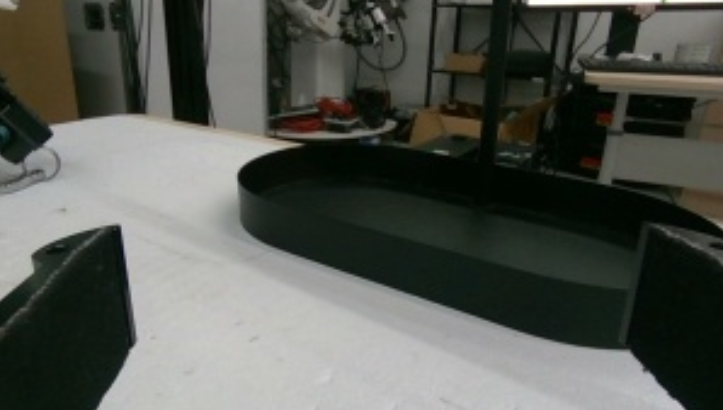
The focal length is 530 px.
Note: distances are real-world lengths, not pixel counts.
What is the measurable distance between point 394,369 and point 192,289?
11.6cm

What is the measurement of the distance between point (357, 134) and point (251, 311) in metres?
3.073

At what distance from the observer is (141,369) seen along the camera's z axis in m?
0.204

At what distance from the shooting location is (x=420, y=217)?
0.376m

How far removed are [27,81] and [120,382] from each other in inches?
84.03

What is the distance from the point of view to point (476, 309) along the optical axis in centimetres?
25.3

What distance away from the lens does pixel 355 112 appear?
3487mm

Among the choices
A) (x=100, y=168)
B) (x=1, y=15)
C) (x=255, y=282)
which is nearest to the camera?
(x=255, y=282)

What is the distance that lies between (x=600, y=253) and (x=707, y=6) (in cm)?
155.8

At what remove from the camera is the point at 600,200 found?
35.8cm

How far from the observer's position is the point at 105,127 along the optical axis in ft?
2.083

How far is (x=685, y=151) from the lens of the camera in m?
1.736

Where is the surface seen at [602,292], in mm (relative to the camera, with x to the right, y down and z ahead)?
(100, 37, 226)

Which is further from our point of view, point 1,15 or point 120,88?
point 120,88

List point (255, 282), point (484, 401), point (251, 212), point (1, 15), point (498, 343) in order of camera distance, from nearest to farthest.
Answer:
1. point (484, 401)
2. point (498, 343)
3. point (255, 282)
4. point (251, 212)
5. point (1, 15)

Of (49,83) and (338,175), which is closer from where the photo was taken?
(338,175)

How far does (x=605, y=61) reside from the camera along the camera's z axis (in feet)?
4.951

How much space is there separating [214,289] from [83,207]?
0.567 ft

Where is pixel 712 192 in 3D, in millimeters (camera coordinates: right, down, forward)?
(1208, -40, 1919)

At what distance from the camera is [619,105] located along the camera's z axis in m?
1.706

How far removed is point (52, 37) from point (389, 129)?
2.055m

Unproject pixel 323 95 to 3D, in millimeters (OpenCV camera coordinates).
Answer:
(-255, -717, 3499)
